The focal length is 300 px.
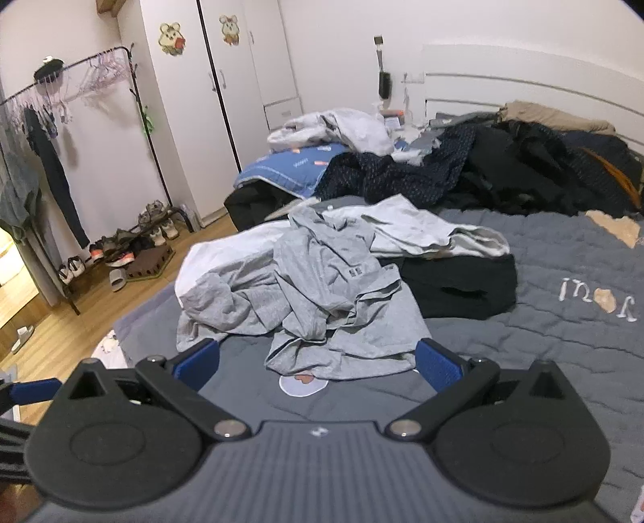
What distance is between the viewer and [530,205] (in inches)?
23.92

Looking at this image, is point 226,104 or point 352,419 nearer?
point 352,419

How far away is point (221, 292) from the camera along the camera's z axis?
469mm

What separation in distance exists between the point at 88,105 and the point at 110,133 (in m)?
0.297

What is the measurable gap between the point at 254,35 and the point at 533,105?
1.916 metres

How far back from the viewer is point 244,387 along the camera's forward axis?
1.290 ft

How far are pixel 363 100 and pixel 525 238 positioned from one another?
1805mm

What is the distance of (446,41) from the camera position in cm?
125.9

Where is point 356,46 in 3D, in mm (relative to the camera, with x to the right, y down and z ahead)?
(269, -1567, 1660)

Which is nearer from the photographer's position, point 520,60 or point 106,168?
point 520,60

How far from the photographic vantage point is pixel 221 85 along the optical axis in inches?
65.22

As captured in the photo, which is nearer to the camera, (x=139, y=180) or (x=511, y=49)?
(x=511, y=49)

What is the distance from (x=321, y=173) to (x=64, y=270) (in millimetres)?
1748

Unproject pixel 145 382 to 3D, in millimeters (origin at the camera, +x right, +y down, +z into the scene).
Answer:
(-49, 32, 70)

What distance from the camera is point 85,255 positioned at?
5.239 ft

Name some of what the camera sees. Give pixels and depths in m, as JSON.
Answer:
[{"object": "bed", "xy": [563, 342], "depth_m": 0.333}, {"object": "crumpled grey shirt", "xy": [322, 290], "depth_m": 0.457}]

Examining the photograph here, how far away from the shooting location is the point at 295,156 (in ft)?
3.358

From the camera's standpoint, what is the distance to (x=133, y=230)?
1.833 meters
